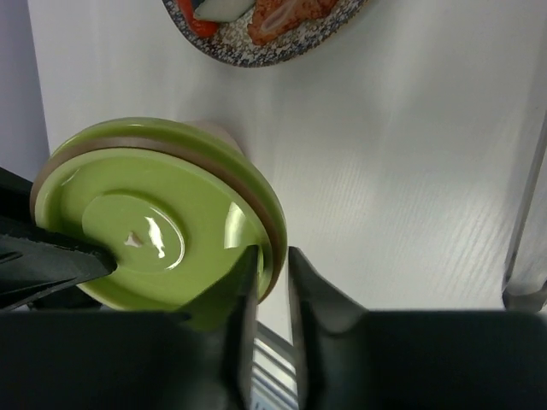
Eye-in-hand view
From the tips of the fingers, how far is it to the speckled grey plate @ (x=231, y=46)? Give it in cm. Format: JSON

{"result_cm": 21.3}

